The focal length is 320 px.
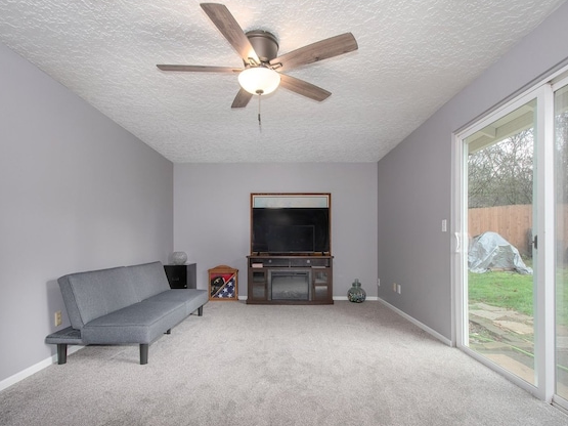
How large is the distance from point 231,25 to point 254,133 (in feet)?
8.30

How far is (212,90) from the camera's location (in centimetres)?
292

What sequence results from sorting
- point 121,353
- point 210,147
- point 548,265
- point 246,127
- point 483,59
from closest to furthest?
point 548,265
point 483,59
point 121,353
point 246,127
point 210,147

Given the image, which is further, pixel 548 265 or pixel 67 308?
pixel 67 308

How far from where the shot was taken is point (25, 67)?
7.96ft

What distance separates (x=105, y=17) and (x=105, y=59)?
529mm

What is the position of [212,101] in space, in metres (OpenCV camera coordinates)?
(-0.71, -1.10, 3.17)

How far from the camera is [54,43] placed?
2.20 metres

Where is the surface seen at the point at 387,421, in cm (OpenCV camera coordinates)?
(60, 121, 185)

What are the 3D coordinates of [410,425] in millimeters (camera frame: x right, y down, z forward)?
(717, 1202, 1807)

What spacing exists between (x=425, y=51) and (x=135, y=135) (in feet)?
11.6

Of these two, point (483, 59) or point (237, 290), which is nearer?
point (483, 59)

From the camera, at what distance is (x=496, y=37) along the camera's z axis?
216 cm

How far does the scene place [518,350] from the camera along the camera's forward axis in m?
2.42

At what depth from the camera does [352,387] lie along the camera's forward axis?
2.24 metres

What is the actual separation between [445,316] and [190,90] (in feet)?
10.8

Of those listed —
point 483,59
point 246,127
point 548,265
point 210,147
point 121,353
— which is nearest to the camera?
point 548,265

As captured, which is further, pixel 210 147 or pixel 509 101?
pixel 210 147

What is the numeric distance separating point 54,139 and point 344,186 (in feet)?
14.0

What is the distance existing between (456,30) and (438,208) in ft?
6.02

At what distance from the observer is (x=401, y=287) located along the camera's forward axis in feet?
14.6

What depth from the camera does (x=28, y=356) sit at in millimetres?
2407

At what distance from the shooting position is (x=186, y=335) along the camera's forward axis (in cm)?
342
